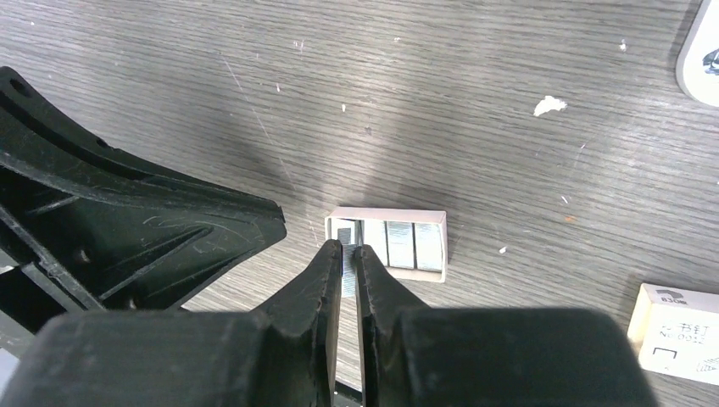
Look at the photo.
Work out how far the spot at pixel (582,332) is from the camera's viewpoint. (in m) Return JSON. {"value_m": 0.032}
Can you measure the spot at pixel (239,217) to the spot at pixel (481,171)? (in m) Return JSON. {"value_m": 0.105}
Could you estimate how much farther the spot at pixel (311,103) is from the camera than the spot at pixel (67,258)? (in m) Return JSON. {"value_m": 0.042}
